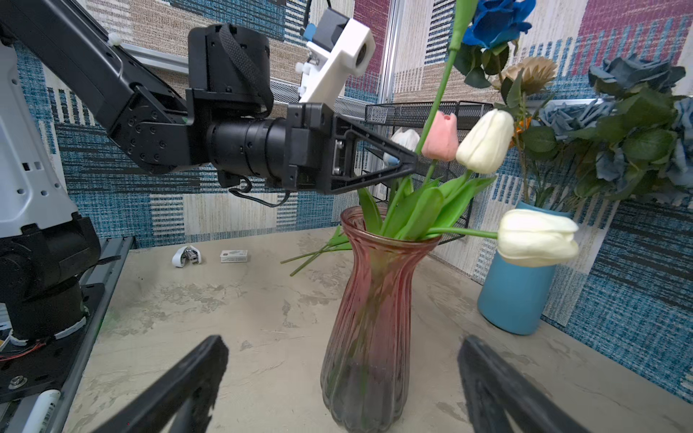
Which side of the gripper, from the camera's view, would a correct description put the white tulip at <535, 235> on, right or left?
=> Right
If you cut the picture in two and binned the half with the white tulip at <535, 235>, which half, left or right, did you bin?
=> Right
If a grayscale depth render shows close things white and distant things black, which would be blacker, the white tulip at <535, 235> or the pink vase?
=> The pink vase
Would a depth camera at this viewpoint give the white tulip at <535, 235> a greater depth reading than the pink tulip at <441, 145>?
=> No
